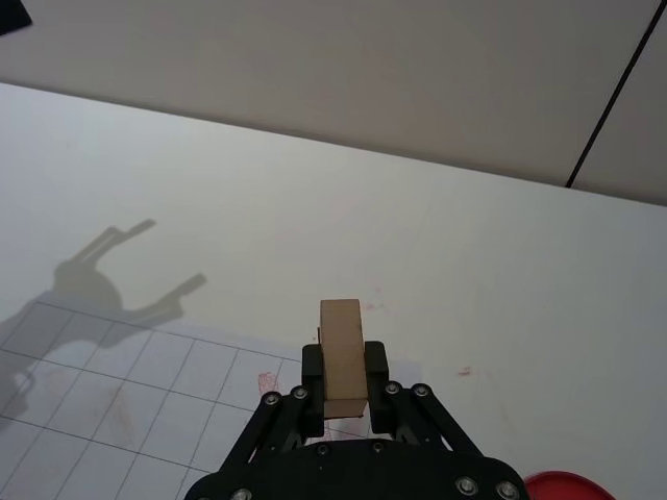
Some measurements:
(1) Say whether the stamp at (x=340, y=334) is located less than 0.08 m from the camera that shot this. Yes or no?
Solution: no
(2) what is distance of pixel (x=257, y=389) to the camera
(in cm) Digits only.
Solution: 26.9
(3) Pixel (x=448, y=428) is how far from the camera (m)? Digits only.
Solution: 0.126
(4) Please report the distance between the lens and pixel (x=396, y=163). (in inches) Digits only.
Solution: 16.4
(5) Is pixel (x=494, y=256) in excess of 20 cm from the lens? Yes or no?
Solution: yes
